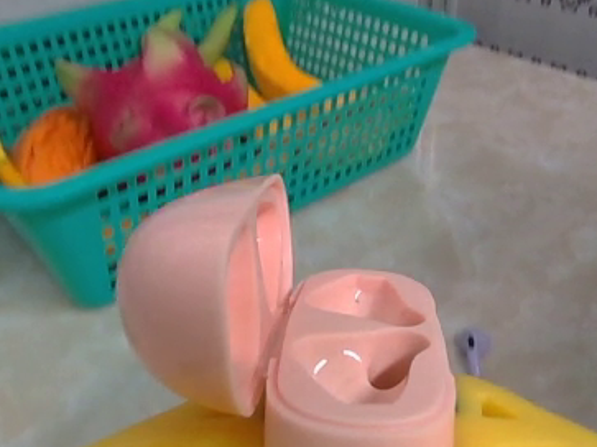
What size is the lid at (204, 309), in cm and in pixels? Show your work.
Real size ≈ 2.6 cm
Edges: (204, 189), (204, 405)
Size in pixels = 405 − 189 = 216 px
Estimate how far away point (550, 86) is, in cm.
64.9
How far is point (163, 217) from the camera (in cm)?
7.6
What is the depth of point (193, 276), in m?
0.070
